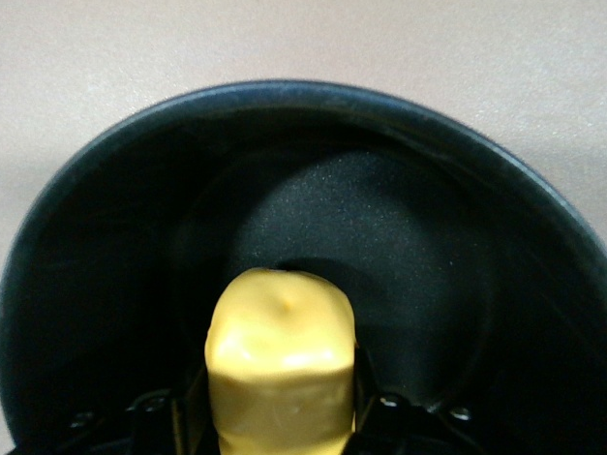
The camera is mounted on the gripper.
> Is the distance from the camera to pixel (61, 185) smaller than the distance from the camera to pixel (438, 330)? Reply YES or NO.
YES.
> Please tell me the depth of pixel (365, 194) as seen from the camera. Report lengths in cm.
16.2 centimeters.
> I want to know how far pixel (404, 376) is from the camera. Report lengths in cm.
17.6 centimeters.
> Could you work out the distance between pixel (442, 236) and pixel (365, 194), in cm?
3.8 centimeters.
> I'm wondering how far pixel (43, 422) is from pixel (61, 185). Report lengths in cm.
7.7 centimeters.
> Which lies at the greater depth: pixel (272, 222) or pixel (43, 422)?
Pixel (272, 222).
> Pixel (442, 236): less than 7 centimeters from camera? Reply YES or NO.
NO.
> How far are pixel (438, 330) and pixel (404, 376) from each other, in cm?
2.8 centimeters.
